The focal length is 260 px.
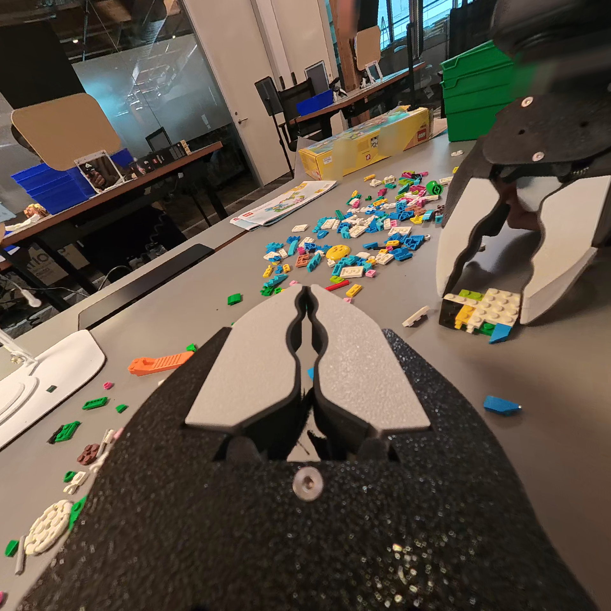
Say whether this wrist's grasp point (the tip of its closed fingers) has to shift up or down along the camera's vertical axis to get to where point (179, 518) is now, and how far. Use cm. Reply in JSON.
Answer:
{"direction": "down", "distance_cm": 4.6}

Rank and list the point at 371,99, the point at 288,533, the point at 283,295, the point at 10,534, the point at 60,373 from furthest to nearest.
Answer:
the point at 371,99, the point at 60,373, the point at 10,534, the point at 283,295, the point at 288,533

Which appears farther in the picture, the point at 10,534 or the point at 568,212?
the point at 10,534

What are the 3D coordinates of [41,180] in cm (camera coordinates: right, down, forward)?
(-128.3, -60.8, 124.7)

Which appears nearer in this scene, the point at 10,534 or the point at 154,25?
the point at 10,534

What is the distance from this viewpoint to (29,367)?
1.152 ft

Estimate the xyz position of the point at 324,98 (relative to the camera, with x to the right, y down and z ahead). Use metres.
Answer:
(0.170, -1.828, 2.263)

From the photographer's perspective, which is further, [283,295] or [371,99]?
[371,99]

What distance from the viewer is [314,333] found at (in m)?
0.103

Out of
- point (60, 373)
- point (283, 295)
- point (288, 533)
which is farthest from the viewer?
point (60, 373)

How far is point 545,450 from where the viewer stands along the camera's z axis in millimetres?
124

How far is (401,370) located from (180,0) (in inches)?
181.99

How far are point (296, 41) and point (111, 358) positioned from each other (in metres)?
5.272

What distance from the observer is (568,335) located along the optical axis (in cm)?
16.1

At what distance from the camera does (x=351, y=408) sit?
2.67 inches

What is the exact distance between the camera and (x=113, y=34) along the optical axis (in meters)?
2.671

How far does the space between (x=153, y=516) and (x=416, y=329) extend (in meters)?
0.195

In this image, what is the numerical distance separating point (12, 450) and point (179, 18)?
4.516 m

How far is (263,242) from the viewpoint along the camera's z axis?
44.3 centimetres

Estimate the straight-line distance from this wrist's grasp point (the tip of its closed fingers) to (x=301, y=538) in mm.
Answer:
112

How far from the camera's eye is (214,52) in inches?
127.49

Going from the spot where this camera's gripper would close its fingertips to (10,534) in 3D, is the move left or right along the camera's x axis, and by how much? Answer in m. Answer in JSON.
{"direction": "left", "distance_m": 0.209}

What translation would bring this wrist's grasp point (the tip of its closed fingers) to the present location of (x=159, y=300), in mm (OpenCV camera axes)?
(-230, 2, 259)

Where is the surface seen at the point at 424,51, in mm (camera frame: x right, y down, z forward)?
(2261, -4827, 4864)

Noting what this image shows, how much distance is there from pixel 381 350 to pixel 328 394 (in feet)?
0.086

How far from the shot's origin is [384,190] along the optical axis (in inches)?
16.80

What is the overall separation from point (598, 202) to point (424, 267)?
0.399 feet
